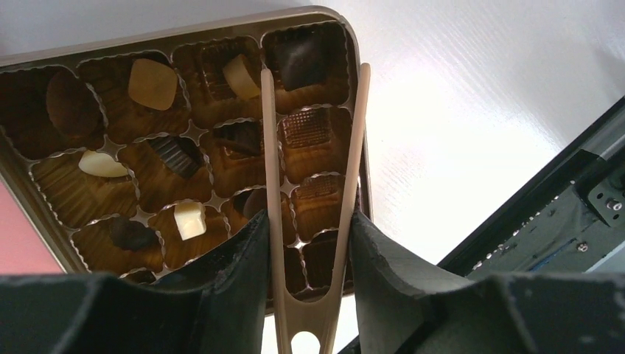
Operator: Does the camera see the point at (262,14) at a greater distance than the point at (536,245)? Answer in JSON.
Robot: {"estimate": false}
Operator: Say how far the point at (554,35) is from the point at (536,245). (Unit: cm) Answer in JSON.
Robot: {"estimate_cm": 19.9}
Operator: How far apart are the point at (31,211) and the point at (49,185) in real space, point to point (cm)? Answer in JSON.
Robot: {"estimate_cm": 1.5}
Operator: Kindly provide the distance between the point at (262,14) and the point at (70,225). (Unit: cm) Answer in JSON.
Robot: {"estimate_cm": 15.7}
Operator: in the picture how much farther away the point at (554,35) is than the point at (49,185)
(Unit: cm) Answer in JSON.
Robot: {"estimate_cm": 5.8}
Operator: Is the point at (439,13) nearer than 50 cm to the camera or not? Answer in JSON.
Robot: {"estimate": true}
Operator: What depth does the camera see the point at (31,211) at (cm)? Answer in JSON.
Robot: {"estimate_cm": 16.2}
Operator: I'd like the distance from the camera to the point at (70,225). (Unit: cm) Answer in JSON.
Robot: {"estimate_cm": 17.8}
